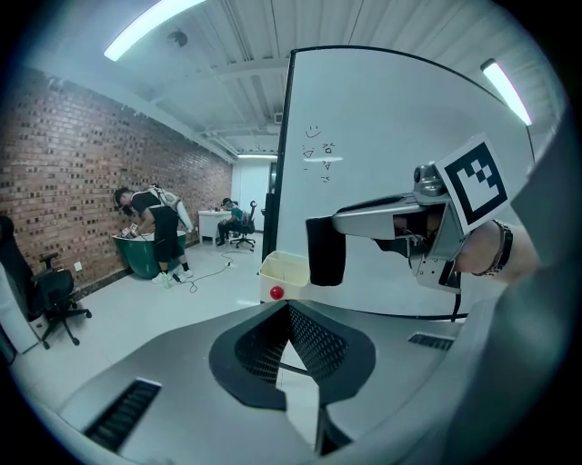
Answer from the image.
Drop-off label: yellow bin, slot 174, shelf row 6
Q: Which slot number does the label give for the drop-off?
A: Slot 174
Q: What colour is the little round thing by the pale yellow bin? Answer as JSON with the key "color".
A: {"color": "red"}
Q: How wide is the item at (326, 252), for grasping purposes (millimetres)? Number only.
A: 52
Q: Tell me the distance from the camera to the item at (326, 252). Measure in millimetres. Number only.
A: 185
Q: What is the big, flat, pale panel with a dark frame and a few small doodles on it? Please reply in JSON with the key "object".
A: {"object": "whiteboard"}
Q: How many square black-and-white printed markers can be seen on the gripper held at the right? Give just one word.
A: One
